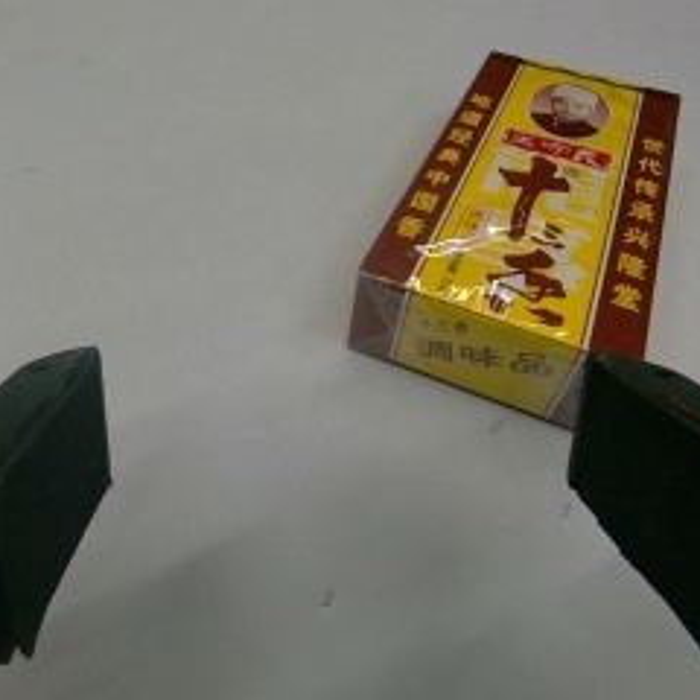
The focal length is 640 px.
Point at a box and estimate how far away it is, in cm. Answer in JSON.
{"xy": [506, 272], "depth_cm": 13.7}
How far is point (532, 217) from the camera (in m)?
0.149
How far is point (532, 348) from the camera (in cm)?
12.9
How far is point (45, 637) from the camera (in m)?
0.109
